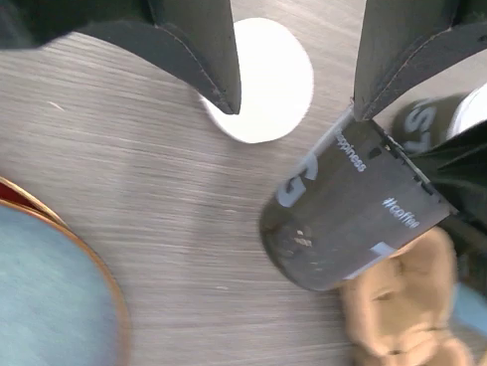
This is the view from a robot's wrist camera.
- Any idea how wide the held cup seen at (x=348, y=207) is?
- Approximately 6.2 cm
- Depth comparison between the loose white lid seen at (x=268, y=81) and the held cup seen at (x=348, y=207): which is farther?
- The loose white lid
